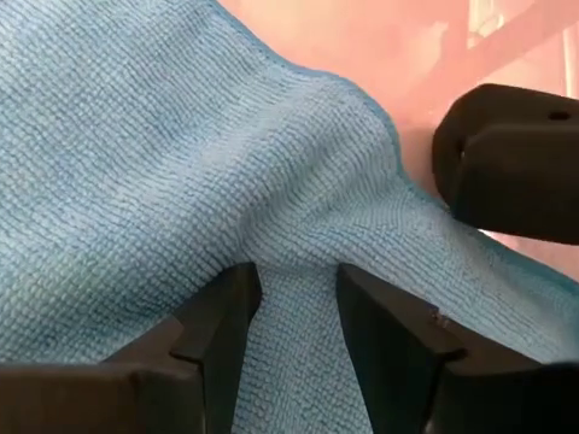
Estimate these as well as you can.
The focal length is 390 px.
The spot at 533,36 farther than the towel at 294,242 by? Around 6 centimetres.
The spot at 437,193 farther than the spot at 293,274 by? Around 3 centimetres.
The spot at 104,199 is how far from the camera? Around 9 centimetres.
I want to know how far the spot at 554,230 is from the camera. Around 12 centimetres.
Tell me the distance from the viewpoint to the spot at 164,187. Around 10 centimetres.
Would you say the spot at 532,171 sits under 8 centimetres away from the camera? No.
